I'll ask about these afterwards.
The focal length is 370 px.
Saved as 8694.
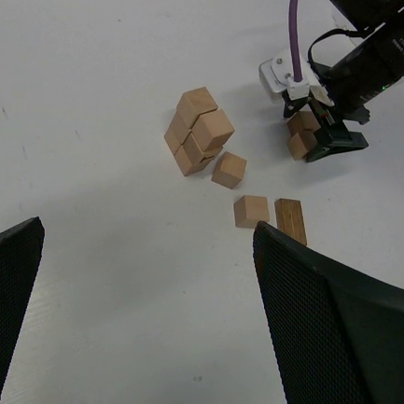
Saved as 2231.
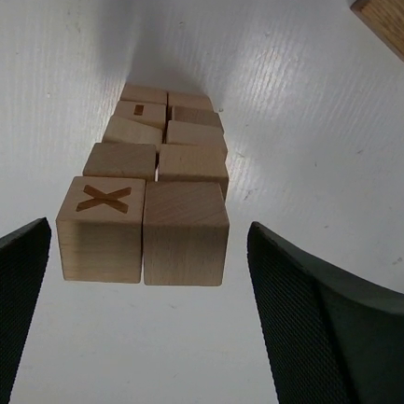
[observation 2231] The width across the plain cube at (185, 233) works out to 0.030 m.
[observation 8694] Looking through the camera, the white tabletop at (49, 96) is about 0.451 m away.
